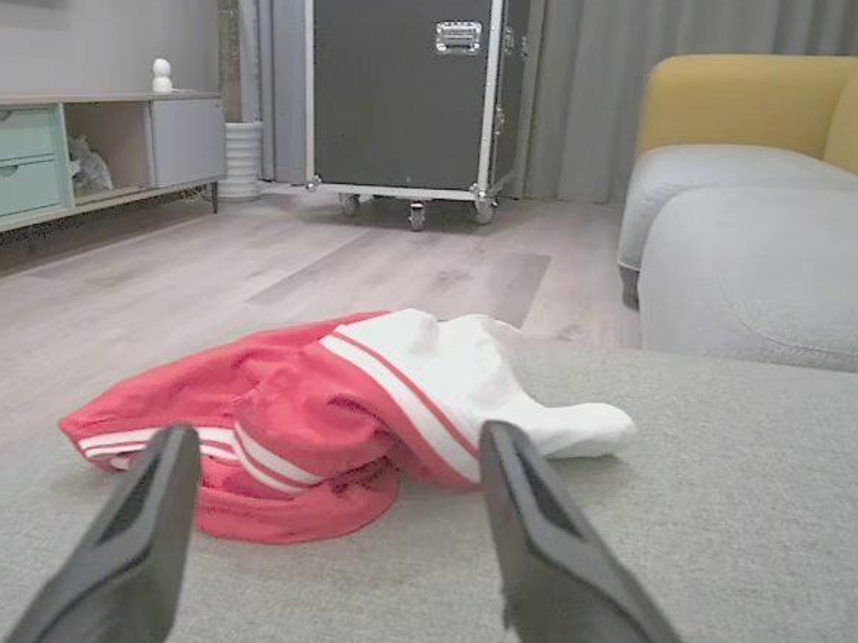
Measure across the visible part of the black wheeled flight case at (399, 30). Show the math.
True size ≈ 74.6 cm
Endpoints: (306, 31), (510, 29)
Apparent size = √((510 − 306)² + (31 − 29)²) = 204 px
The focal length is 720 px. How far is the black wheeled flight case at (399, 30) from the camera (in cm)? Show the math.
Distance from the camera = focal length × true size / apparent size = 720 × 74.6 / 204 = 263.3 cm
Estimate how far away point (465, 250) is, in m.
2.519
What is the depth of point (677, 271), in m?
1.107
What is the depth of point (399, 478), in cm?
33.8
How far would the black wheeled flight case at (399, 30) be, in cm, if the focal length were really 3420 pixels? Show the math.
Distance from the camera = focal length × true size / apparent size = 3420 × 74.6 / 204 = 1250.6 cm
